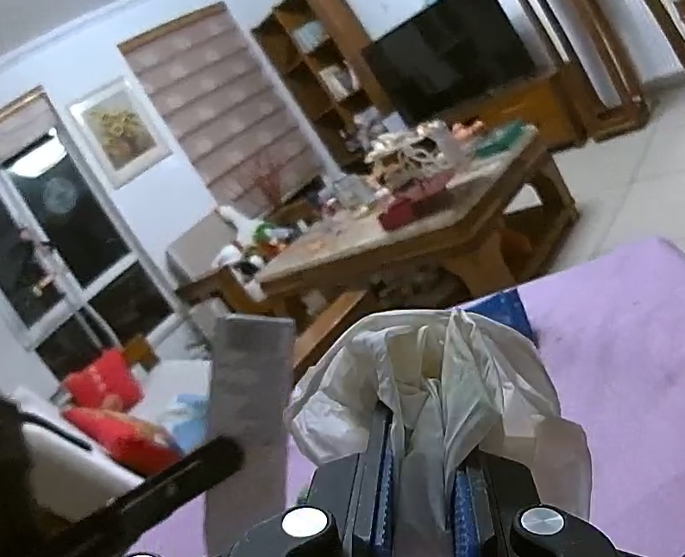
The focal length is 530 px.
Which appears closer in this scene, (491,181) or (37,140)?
(491,181)

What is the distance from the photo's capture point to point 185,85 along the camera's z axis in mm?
4129

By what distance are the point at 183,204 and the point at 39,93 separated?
1498 millimetres

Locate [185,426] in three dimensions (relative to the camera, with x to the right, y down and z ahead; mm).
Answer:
(-416, 378, 1321)

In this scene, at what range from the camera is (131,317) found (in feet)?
12.210

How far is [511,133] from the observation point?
213.3cm

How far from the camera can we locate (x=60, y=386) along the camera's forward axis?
10.605 ft

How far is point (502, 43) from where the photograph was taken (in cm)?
318.2

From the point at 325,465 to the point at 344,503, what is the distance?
1.2cm

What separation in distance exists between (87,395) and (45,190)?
1653 mm

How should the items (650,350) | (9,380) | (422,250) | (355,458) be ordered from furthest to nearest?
(9,380), (422,250), (650,350), (355,458)

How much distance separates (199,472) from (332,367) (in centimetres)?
15.8

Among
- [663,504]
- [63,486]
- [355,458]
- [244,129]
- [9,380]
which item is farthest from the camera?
[244,129]

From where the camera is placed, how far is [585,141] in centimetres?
310.6

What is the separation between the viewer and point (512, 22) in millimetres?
3089

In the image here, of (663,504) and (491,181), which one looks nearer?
(663,504)

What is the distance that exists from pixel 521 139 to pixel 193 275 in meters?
2.496

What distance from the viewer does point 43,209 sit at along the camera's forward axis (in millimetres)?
3445

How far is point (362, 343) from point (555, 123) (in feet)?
11.224

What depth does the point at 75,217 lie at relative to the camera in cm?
358.2

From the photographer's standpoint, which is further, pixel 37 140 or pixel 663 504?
pixel 37 140

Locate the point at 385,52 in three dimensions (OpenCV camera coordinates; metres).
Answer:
(0.292, -1.746, 3.870)

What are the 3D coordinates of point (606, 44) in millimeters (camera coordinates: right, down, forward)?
(1559, -1447, 2739)
